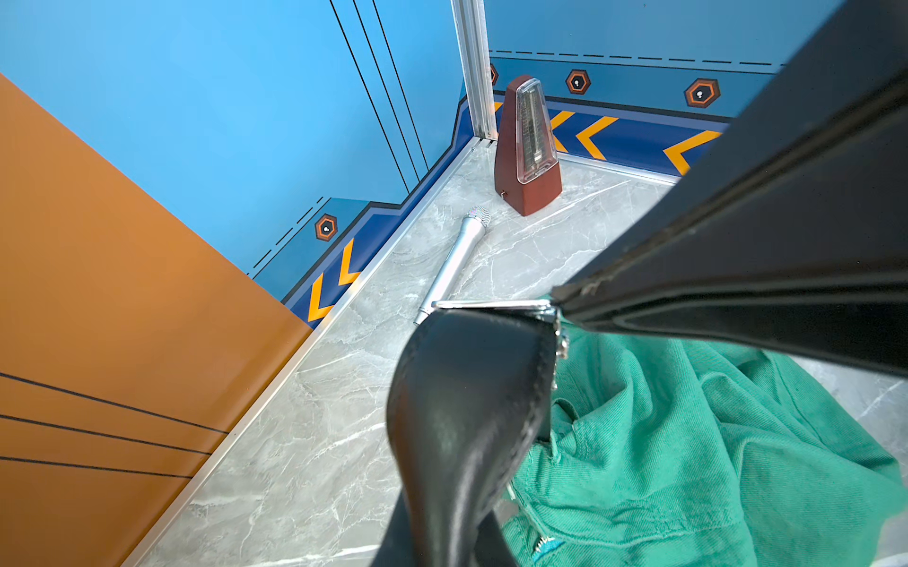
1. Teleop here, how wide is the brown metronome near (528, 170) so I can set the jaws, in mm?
96 millimetres.
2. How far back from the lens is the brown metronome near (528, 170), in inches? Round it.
22 inches.
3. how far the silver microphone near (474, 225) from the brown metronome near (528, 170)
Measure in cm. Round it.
13 centimetres.
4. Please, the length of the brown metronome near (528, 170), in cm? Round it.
20 centimetres.
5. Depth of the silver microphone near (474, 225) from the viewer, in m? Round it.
0.56 metres.
